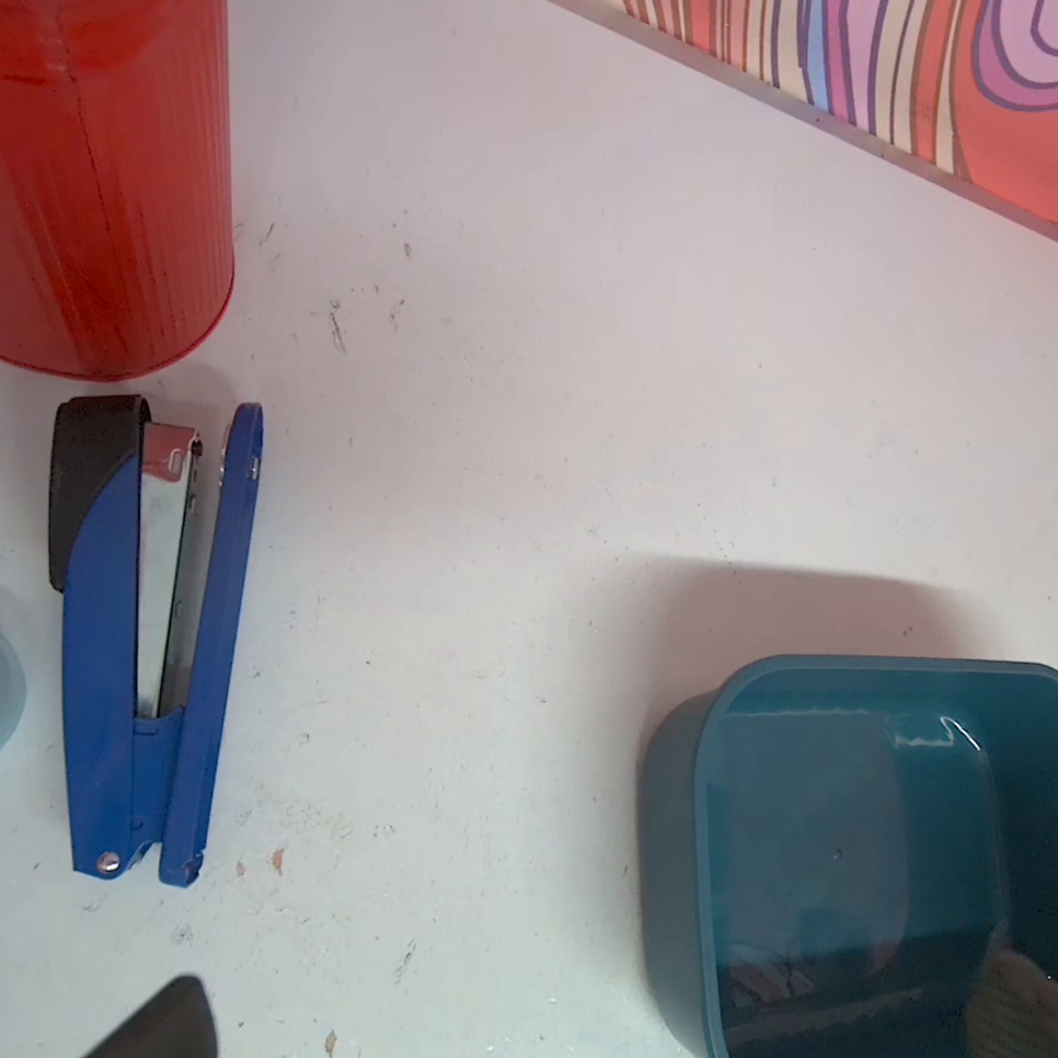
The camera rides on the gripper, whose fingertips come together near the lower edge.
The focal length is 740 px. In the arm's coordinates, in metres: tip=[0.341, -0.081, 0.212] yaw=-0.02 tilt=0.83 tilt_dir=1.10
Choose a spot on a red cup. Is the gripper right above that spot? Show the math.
Red cup: at (11, 104)
Where the gripper would land: (330, 882)
Offset right in the image ≈ -0.098 m
Offset up in the image ≈ 0.162 m
Image right, in the arm's axes = (cos(yaw), sin(yaw)) = (cos(-0.02), sin(-0.02)) = (1.000, -0.020)
Image up, in the arm's axes = (-sin(yaw), cos(yaw)) = (0.020, 1.000)
Move = offset right · image right + offset up · image up = -0.098 · (1.000, -0.020) + 0.162 · (0.020, 1.000) = (-0.095, 0.164) m
New position = tip + move = (0.341, -0.081) + (-0.095, 0.164) = (0.246, 0.083) m
Length of the move = √((-0.095)² + 0.164²) = 0.190 m
Lined up (within 0.02 m)? 0.190 ≥ 0.02, so no
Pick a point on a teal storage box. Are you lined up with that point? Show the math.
Teal storage box: at (881, 807)
Where the gripper would land: (330, 882)
Offset right in the image ≈ 0.269 m
Offset up in the image ≈ 0.024 m
Image right, in the arm's axes = (cos(yaw), sin(yaw)) = (cos(-0.02), sin(-0.02)) = (1.000, -0.020)
Image up, in the arm's axes = (-sin(yaw), cos(yaw)) = (0.020, 1.000)
Move = offset right · image right + offset up · image up = 0.269 · (1.000, -0.020) + 0.024 · (0.020, 1.000) = (0.269, 0.019) m
New position = tip + move = (0.341, -0.081) + (0.269, 0.019) = (0.610, -0.062) m
Length of the move = √(0.269² + 0.019²) = 0.270 m
Lined up (within 0.02 m)? 0.270 ≥ 0.02, so no
